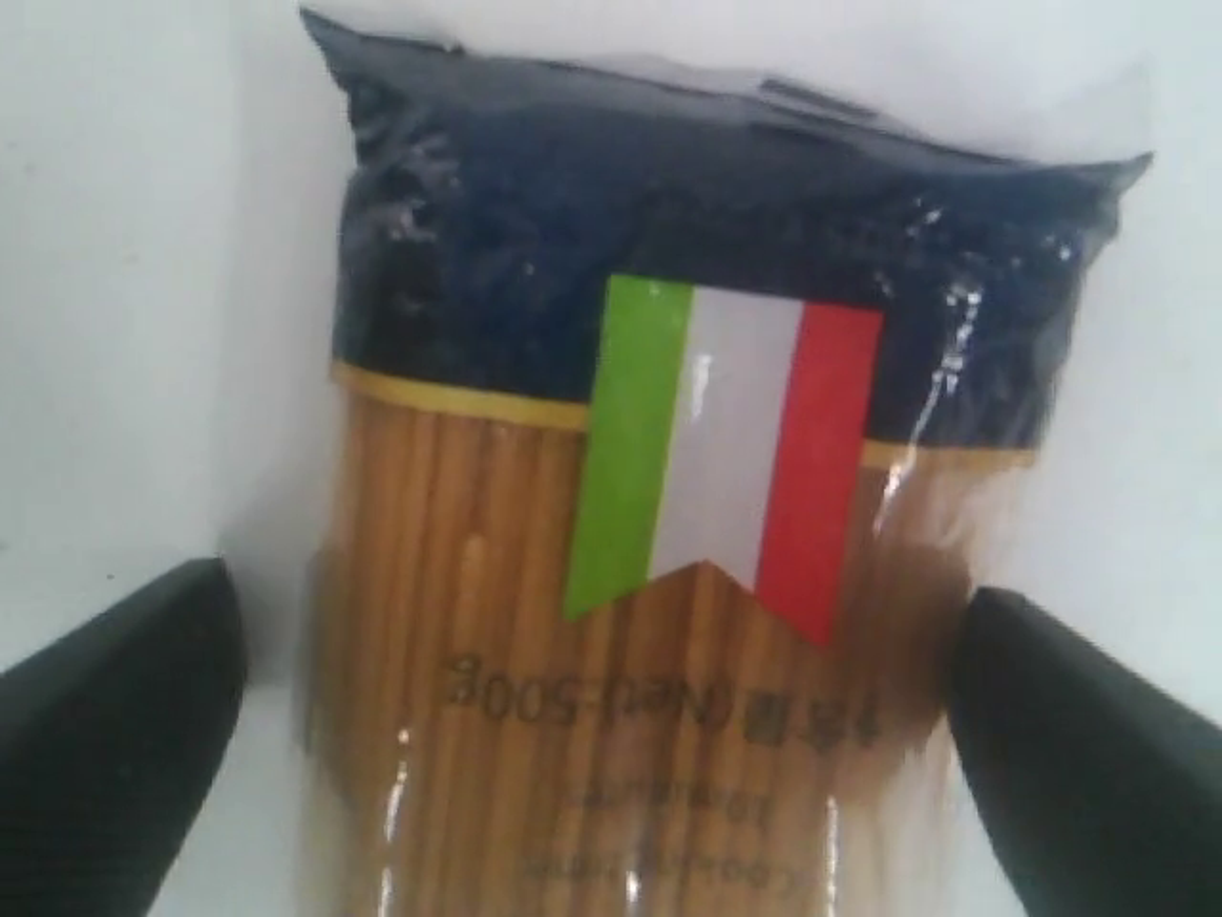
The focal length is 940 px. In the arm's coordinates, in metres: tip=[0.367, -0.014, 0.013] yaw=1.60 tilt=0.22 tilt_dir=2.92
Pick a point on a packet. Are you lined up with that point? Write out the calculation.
Packet: pixel (478, 593)
Going straight down, the gripper lands at: (620, 682)
Offset right in the image ≈ -0.016 m
Offset up in the image ≈ 0.017 m
Image right, in the arm's axes = (cos(yaw), sin(yaw)) = (cos(1.60), sin(1.60)) = (-0.029, 1.000)
Image up, in the arm's axes = (-sin(yaw), cos(yaw)) = (-1.000, -0.029)
Move = offset right × image right + offset up × image up = -0.016 × (-0.029, 1.000) + 0.017 × (-1.000, -0.029) = (-0.017, -0.016) m
Goal = tip + move = (0.367, -0.014) + (-0.017, -0.016) = (0.350, -0.030) m
Distance to move = √((-0.017)² + (-0.016)²) = 0.023 m
Lined up (within 0.02 m)? 0.023 ≥ 0.02, so no
